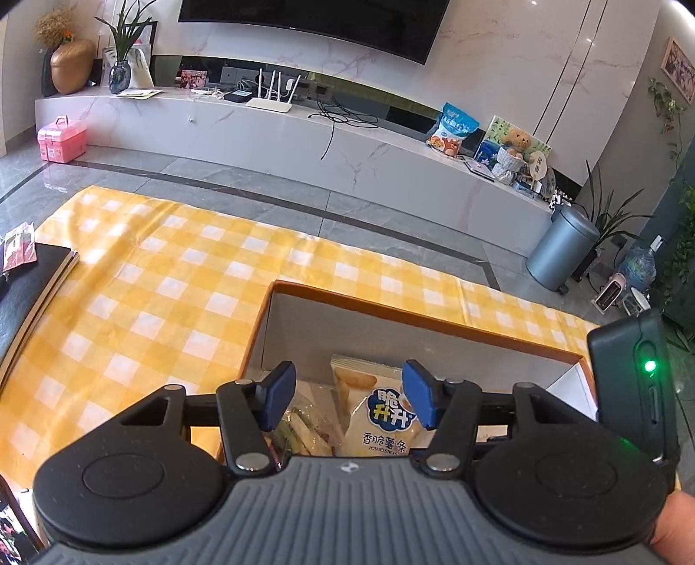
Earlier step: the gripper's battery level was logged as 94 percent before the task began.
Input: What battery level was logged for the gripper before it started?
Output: The gripper's battery level was logged as 94 percent.
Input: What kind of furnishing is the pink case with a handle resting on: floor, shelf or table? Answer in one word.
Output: Floor
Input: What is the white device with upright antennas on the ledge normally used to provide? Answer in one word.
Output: Internet
Input: Is it point [222, 126] or the point at [382, 412] that's closer to the camera?
Output: The point at [382, 412].
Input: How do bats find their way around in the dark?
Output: Many bats use echolocation, making high-pitched calls and listening for the echoes.
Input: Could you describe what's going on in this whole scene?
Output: A dark gripper with blue fingertips is held over an open box containing packaged snacks, on a table with a yellow and white checked cloth. Behind it is a room with a grey tiled floor and a long white marble-look ledge holding plants, a router and various small items. A large dark screen hangs on the wall above the ledge.
Input: I need to know which is nearer the camera, the yellow checked tablecloth at [143, 296] or the point at [303, 434].
Output: The point at [303, 434].
